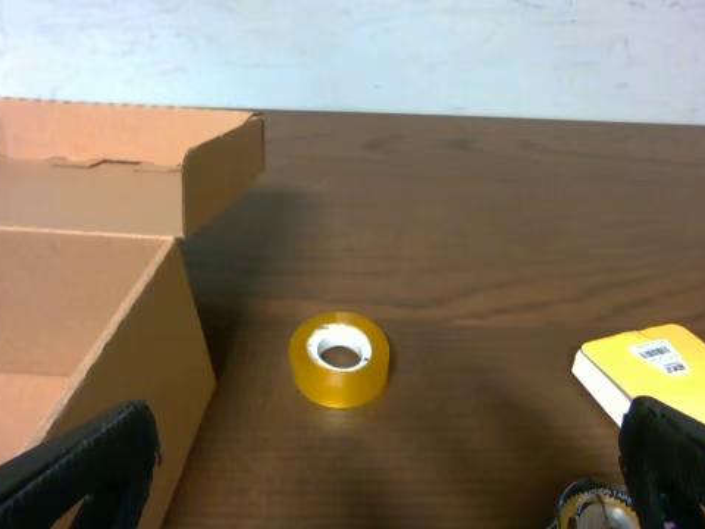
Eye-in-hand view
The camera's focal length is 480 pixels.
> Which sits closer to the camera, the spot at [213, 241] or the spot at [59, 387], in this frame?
spot at [59, 387]
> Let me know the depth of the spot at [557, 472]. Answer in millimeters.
225
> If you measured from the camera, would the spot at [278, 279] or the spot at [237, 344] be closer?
spot at [237, 344]
